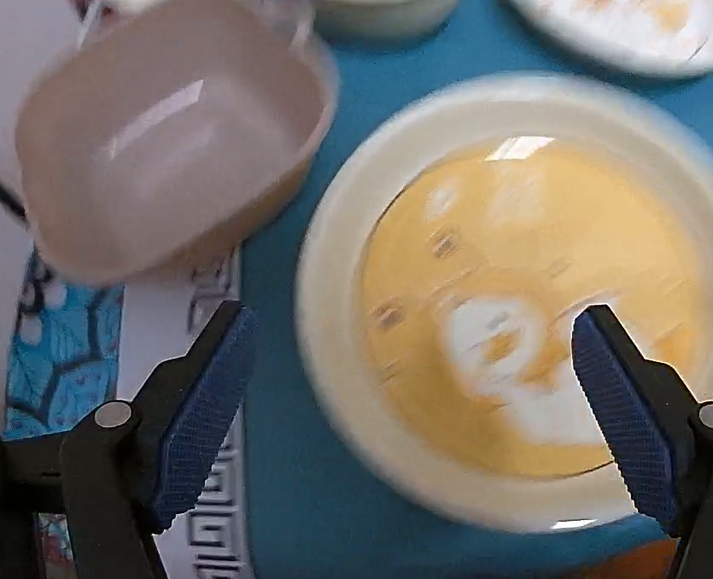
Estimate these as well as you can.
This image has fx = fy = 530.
### Tell me the distance between the camera and the spot at 555,285. Reply in plain English.
It's 8.3in away.

### Who's closer to the camera, the spot at 341,342 or the spot at 71,446? Reply in plain English.
The closer one is the spot at 71,446.

### Distance of the spot at 544,434 from camera < 5in? True or false?
False

